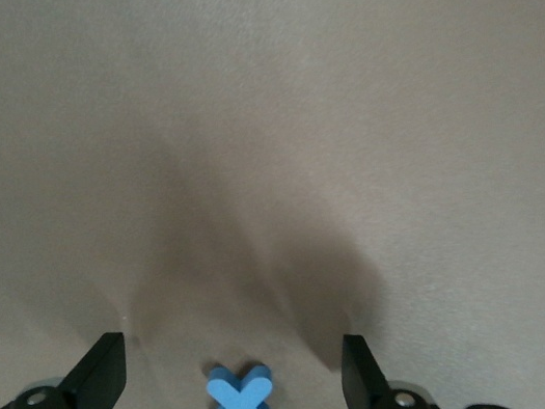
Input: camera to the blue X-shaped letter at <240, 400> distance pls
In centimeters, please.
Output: It's about 14.7 centimeters away.
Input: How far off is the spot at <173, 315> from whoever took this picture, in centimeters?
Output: Approximately 14.9 centimeters.
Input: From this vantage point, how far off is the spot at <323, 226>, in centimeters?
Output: That's 14.5 centimeters.
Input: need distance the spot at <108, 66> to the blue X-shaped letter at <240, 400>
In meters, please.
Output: The distance is about 0.128 meters.
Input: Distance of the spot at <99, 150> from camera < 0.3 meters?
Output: Yes.
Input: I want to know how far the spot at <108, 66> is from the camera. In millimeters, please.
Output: The spot at <108, 66> sits about 136 millimeters away.
